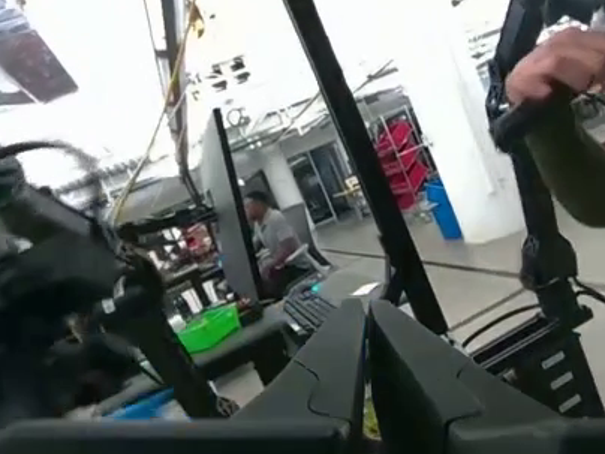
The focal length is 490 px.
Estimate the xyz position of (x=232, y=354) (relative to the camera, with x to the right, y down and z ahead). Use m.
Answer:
(-0.158, 0.291, 1.108)

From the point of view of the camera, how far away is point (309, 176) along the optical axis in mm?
4955

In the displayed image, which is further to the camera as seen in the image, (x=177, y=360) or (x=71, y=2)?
(x=71, y=2)

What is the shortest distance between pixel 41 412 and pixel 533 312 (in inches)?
31.90

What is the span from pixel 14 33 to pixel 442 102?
296.9 cm

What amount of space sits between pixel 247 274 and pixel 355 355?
3.394 ft

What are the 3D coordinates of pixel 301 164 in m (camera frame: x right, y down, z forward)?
(-0.002, -0.635, 4.946)

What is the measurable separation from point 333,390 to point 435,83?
397.7cm

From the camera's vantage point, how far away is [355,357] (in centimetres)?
7.5

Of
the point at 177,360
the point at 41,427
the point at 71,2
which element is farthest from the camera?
the point at 71,2

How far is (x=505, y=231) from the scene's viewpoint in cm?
382.4

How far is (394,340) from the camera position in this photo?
0.266 ft

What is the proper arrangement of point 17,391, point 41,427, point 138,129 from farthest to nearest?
point 138,129 → point 17,391 → point 41,427

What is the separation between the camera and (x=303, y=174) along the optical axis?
4948 millimetres

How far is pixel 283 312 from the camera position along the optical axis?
1.25 metres

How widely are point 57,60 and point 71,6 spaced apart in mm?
464

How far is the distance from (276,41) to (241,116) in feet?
2.59

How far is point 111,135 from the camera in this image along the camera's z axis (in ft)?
13.44

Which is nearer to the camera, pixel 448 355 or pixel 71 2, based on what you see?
pixel 448 355

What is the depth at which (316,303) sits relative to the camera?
4.262 feet

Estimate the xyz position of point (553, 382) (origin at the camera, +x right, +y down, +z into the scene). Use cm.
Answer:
(41.2, 25.6, 77.1)

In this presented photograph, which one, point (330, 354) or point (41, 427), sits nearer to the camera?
point (41, 427)

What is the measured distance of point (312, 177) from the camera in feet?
16.28
